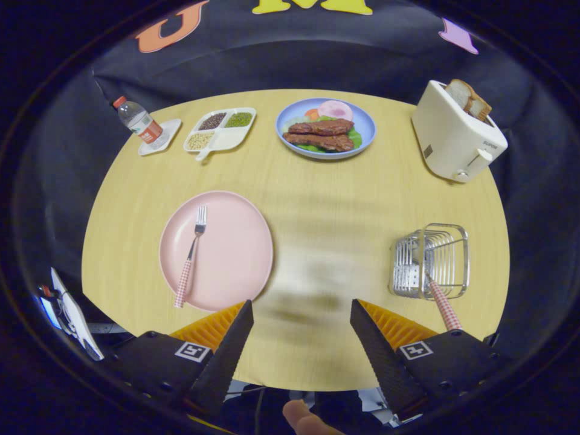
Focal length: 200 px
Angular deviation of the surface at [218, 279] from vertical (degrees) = 88°
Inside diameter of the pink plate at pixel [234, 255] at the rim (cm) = 19 centimetres
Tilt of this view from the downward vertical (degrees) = 19°
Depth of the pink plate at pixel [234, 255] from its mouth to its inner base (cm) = 2 centimetres
